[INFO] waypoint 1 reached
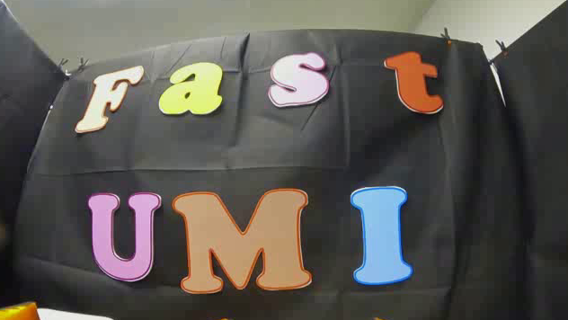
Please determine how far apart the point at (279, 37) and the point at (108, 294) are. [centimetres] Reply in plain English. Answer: Somewhere around 118.4 cm.
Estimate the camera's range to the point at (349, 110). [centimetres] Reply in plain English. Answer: Roughly 85.3 cm.
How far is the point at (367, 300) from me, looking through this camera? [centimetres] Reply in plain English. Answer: Maybe 64.5 cm.
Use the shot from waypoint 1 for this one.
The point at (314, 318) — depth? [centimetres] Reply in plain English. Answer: About 64.4 cm.
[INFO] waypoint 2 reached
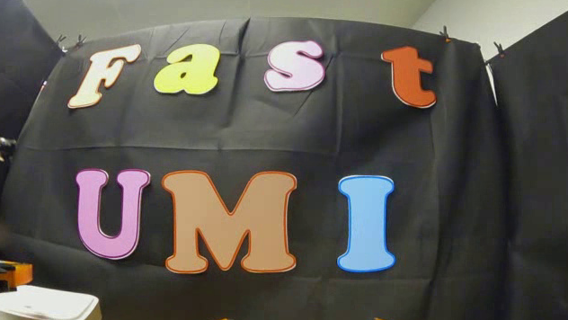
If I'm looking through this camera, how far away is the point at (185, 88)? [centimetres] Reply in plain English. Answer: It's 93.2 cm away.
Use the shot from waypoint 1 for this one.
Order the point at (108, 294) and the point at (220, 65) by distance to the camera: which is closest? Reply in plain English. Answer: Pretty sure it's the point at (108, 294).
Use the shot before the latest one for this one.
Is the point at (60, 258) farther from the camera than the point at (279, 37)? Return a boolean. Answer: false
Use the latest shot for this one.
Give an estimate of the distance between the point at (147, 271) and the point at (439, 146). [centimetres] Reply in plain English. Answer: About 94.9 cm apart.
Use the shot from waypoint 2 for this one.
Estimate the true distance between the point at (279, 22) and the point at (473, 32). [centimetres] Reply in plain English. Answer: approx 116.2 cm
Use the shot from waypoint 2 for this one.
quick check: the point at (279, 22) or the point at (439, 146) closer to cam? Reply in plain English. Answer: The point at (439, 146) is in front.
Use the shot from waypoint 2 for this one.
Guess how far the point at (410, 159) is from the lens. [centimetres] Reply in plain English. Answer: About 79.8 cm.
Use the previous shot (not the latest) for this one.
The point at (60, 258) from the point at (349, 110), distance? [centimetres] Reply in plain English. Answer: Somewhere around 108.9 cm.
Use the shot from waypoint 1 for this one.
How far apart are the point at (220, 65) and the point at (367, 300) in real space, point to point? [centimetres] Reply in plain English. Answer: About 98.6 cm apart.
